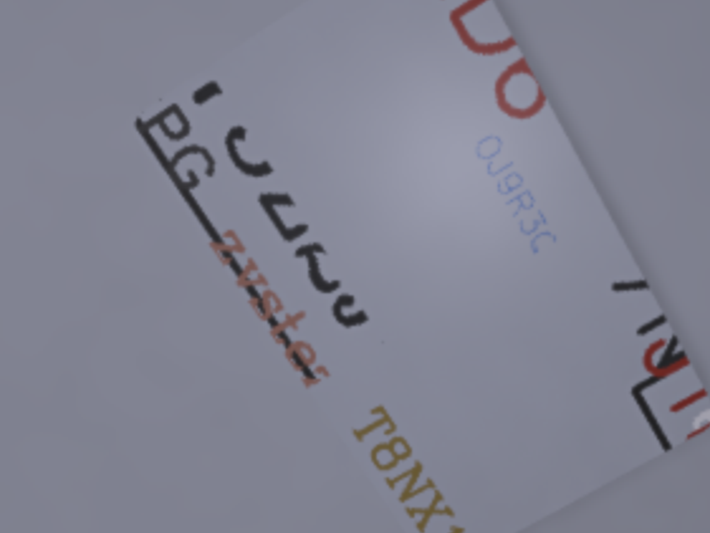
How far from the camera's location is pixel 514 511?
0.133 metres

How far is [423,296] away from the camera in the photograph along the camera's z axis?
13.0 centimetres

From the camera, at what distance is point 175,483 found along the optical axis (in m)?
0.140

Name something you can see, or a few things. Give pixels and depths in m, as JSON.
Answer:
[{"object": "card", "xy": [428, 248], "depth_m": 0.129}]

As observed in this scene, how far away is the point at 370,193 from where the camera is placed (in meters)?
0.129

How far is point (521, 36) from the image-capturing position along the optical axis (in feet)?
0.405
